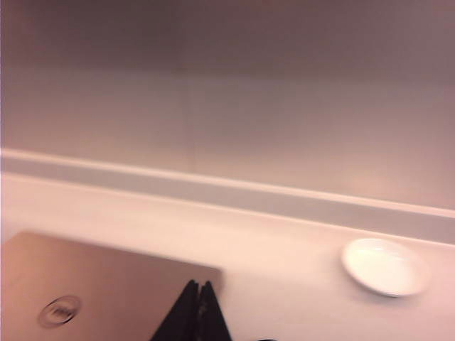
Is the white dish located at [384, 267] to your left, gripper-wise?
A) Yes
B) No
B)
Give the along-axis distance from the fingertip plane to the white dish located at [384, 267].
A) 10.2 cm
B) 25.1 cm
C) 16.0 cm
B)
